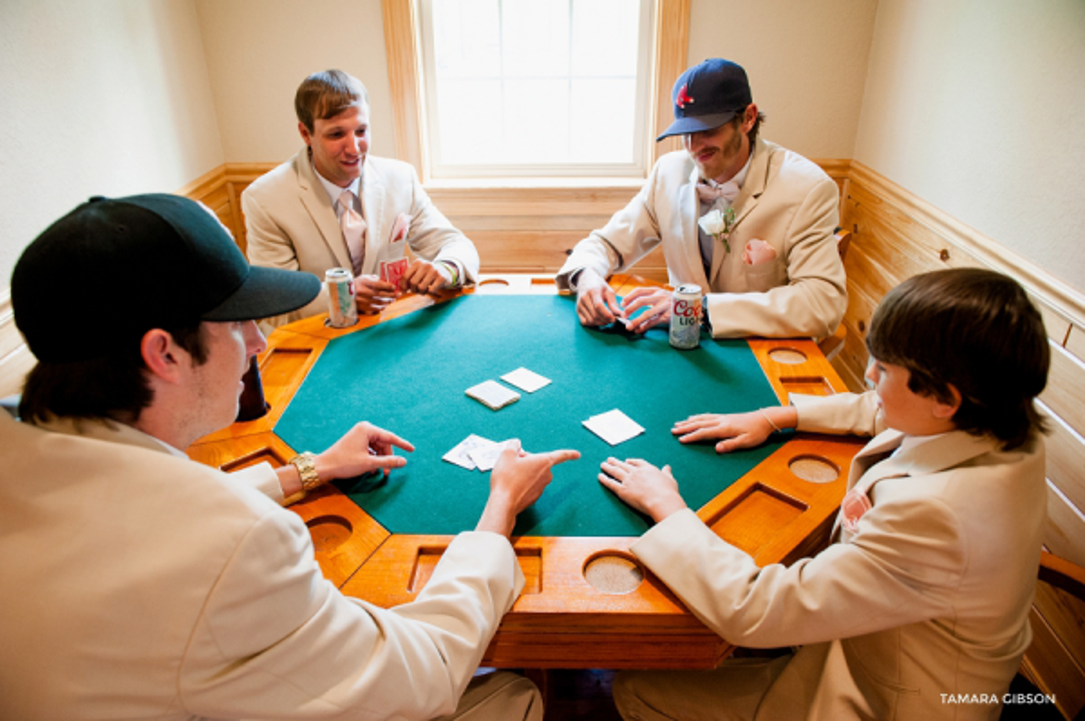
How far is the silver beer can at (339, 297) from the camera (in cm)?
203.5
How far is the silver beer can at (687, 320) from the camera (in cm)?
187.9
